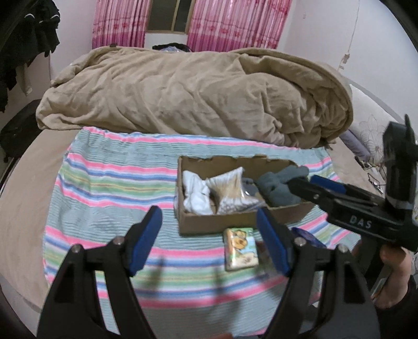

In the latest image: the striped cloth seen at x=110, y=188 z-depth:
27.4 centimeters
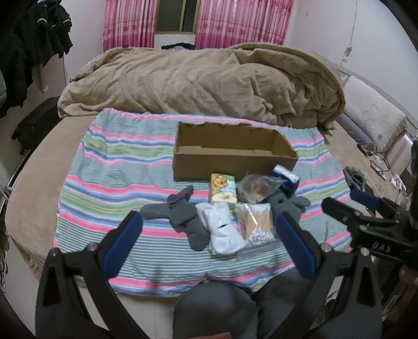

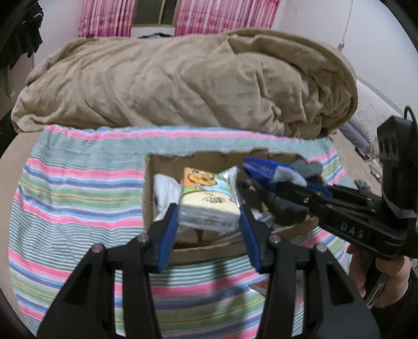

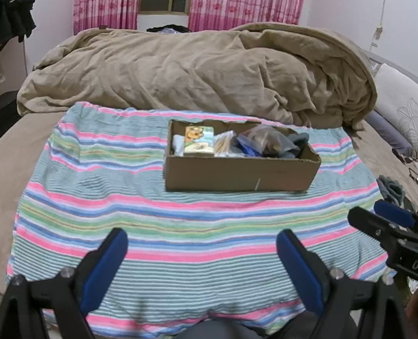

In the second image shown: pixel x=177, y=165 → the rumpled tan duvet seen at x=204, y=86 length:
32.5 centimeters
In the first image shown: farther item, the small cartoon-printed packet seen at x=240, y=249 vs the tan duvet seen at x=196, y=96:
the tan duvet
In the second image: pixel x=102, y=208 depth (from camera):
25.2 centimeters
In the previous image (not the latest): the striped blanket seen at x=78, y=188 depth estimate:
19.2 centimeters
